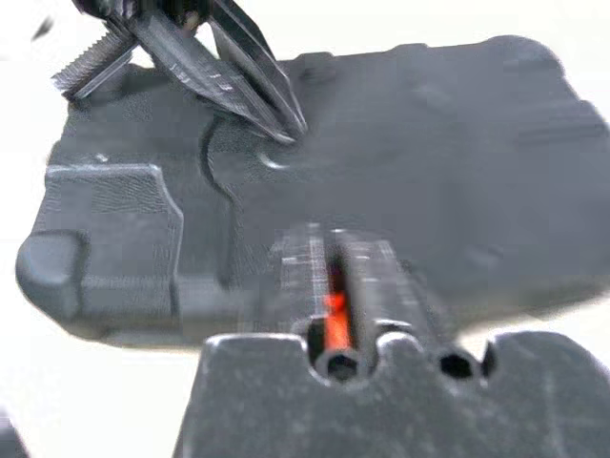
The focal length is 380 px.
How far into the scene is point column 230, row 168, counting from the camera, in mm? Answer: 162mm
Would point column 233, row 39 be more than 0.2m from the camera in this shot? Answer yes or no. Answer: No
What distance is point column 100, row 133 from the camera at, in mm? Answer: 168mm
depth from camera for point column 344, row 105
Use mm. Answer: 190mm
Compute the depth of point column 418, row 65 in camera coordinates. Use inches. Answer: 8.1in
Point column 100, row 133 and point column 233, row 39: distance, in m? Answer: 0.072m
